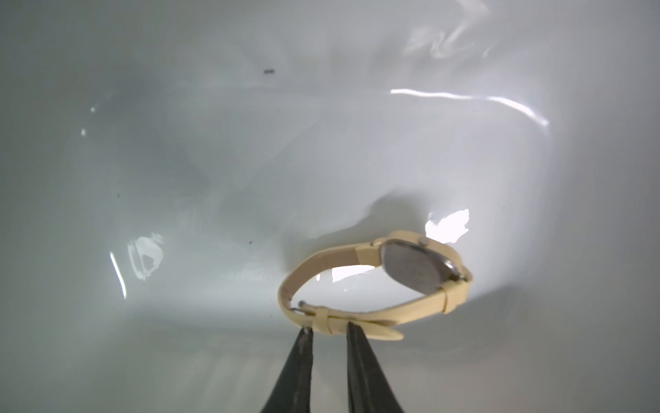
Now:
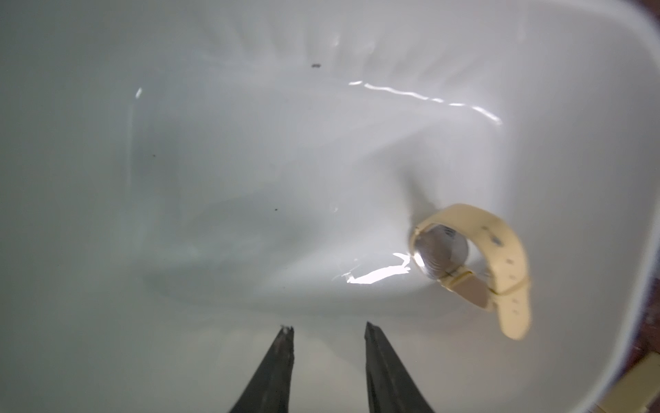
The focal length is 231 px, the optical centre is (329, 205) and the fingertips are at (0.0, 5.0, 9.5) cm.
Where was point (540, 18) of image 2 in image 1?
out of view
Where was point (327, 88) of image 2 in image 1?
[287, 99]
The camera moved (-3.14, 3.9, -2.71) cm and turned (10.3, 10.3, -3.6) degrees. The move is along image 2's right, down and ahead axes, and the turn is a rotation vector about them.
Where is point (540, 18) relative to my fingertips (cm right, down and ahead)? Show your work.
Match in image 1: out of view, so can't triangulate
Depth ≈ 8.1 cm
Right of the camera ≈ 7.4 cm
Down from the camera ≈ -6.2 cm
From the fingertips = (right, down, depth) - fingertips = (7.4, -6.2, 8.1) - (0.0, 5.0, 9.5) = (7.4, -11.2, -1.4) cm
Between the fingers? no
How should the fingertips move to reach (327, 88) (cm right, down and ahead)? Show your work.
Match in image 1: (287, 99)
Lens distortion: small
Without the rotation = (287, 99) rotated by (-10.3, -10.3, 3.6) degrees = (252, 139)
Parallax in x = 252 - 327 = -75 px
Pixels from centre = 252 - 329 = -77 px
Depth = (focal length * move right - pixels from centre * move ahead) / parallax = (231 * (-3.14) - (-77) * (-2.71)) / (-75) = (-725.34 - 208.67) / (-75) = -934.01 / (-75) = 12.5 cm
Right of the camera ≈ -0.1 cm
Down from the camera ≈ -5.9 cm
From the fingertips = (right, down, depth) - fingertips = (-0.1, -5.9, 12.5) - (0.0, 5.0, 9.5) = (-0.1, -10.9, 3.0) cm
Between the fingers? no
